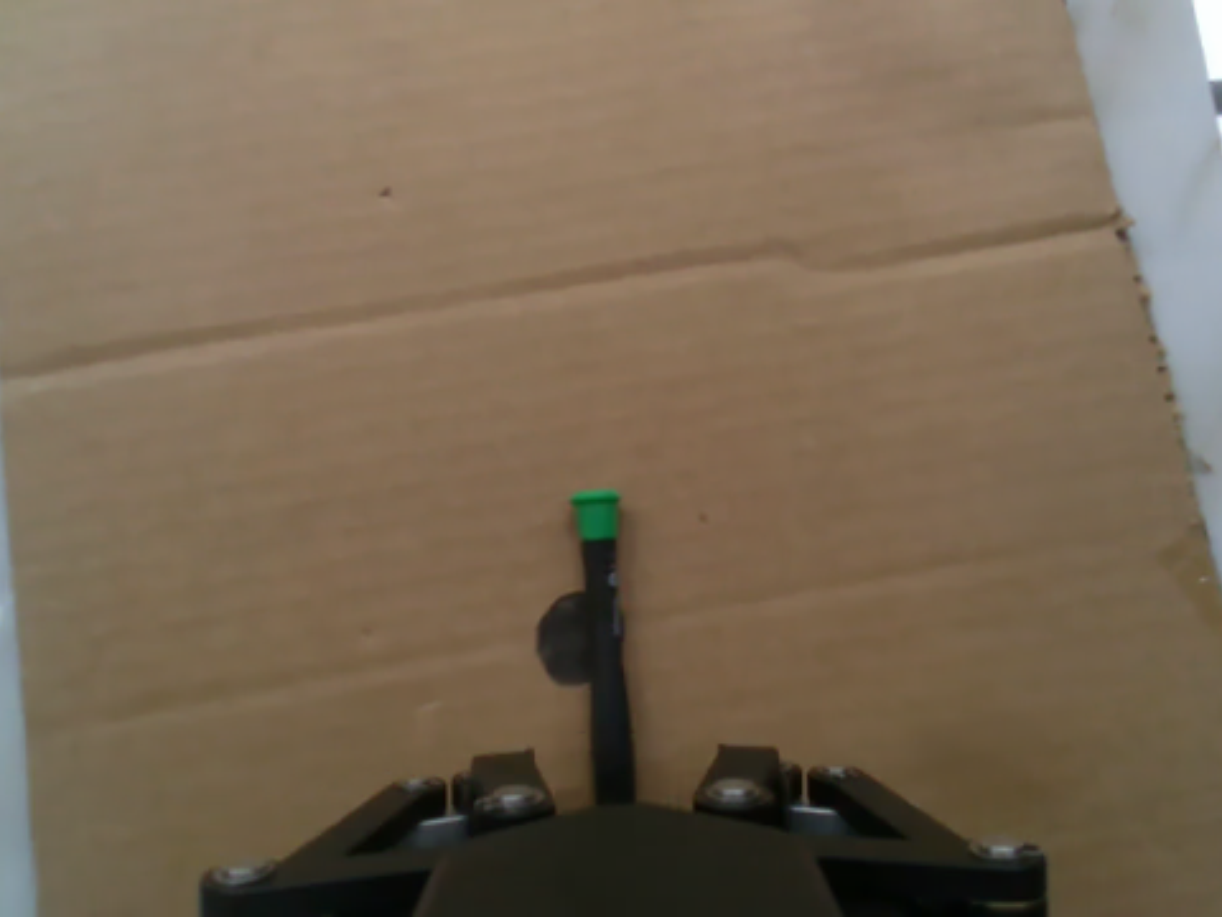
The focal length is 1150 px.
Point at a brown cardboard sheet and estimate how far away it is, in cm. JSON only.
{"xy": [451, 258], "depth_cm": 29.5}
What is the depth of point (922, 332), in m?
0.292
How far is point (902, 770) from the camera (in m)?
0.272
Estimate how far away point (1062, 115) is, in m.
0.304
